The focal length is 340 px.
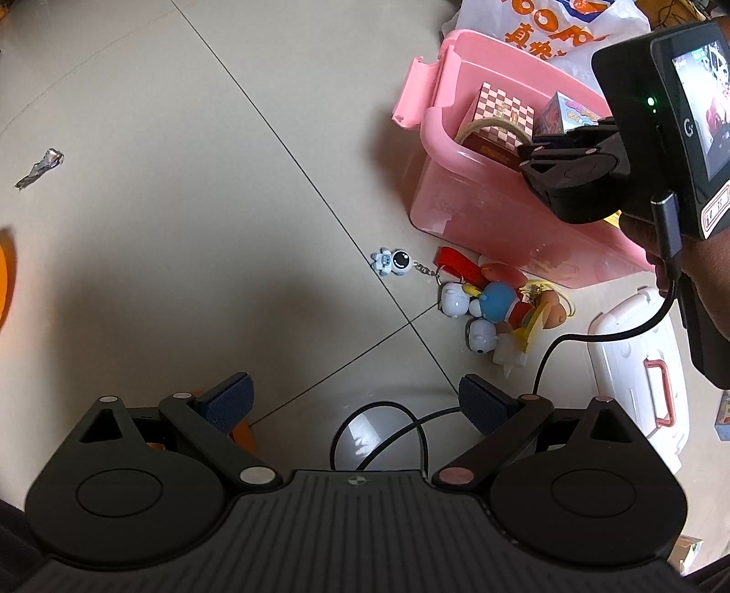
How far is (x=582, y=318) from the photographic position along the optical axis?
35.2 centimetres

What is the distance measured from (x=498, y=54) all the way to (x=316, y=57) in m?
0.282

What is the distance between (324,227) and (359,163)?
93 millimetres

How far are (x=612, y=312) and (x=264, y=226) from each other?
1.453 feet

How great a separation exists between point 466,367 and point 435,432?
7.3 cm

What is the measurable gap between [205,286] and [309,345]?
123mm

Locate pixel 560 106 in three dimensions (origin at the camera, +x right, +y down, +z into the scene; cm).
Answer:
(19.2, -17.9, 24.0)

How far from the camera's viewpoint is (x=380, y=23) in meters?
0.451

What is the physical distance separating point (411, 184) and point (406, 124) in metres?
0.132

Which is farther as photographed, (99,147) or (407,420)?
(99,147)

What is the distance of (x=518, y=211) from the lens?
24.2 centimetres

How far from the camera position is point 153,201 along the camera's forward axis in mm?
338

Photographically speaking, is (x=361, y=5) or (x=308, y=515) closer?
(x=308, y=515)

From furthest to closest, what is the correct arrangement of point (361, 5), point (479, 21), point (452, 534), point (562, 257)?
point (361, 5)
point (479, 21)
point (562, 257)
point (452, 534)

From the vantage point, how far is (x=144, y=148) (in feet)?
1.163

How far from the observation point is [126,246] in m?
0.323

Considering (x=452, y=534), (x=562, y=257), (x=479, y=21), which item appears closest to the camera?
(x=452, y=534)

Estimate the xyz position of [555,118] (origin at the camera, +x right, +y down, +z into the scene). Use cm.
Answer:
(18.9, -16.9, 24.8)

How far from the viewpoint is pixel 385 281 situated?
0.340 meters

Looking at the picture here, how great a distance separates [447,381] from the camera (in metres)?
0.322

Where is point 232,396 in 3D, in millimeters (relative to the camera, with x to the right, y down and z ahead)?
(-45, 36, 114)

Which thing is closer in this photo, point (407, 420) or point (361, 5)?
point (407, 420)

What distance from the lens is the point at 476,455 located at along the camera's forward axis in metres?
0.067
